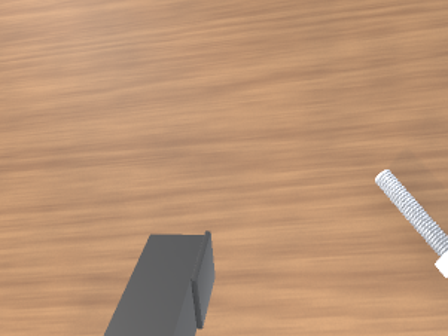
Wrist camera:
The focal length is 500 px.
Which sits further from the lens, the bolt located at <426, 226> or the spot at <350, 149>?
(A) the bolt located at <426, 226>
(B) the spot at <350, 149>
(B) the spot at <350, 149>
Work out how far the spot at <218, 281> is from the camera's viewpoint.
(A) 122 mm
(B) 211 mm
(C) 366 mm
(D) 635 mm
(B) 211 mm
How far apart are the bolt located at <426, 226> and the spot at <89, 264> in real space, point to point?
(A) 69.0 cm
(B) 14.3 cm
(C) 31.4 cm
(B) 14.3 cm
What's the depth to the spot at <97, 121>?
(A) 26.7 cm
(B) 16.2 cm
(A) 26.7 cm
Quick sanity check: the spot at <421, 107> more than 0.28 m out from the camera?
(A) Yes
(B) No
(B) No
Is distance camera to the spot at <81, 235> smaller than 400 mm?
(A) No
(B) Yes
(B) Yes
